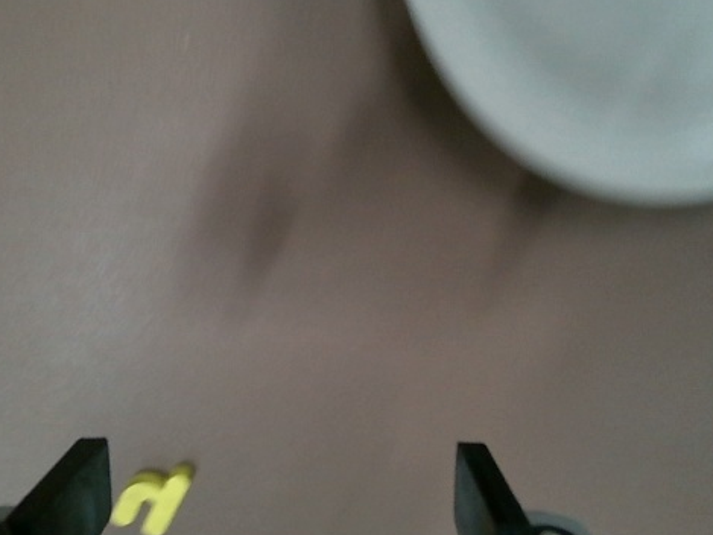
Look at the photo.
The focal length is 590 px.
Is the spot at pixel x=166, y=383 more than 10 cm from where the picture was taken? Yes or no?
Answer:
Yes
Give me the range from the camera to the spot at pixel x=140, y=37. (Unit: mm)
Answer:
198 mm
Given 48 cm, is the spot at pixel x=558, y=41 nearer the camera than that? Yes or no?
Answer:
Yes
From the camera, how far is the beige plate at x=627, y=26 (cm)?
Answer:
20.5 cm
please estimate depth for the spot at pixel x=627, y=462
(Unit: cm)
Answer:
27.3 cm
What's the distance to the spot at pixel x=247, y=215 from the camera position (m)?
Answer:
0.221 m
